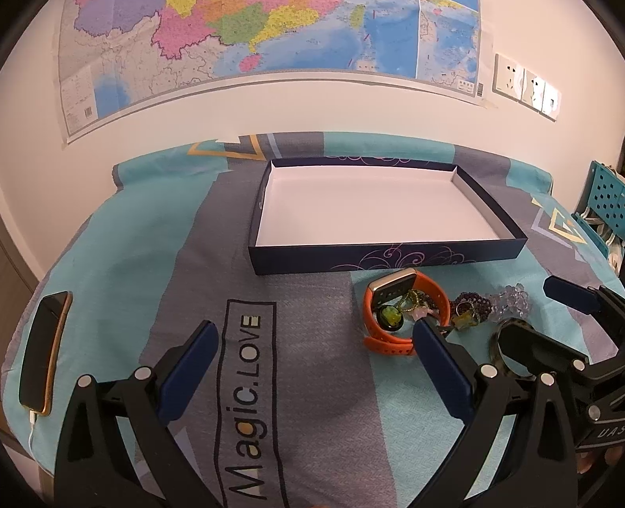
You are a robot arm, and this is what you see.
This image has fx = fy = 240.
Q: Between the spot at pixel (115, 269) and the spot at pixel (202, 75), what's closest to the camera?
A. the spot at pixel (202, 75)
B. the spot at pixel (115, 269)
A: B. the spot at pixel (115, 269)
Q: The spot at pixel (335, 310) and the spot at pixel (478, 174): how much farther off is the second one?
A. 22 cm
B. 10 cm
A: A. 22 cm
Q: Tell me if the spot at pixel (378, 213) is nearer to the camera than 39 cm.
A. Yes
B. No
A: A. Yes
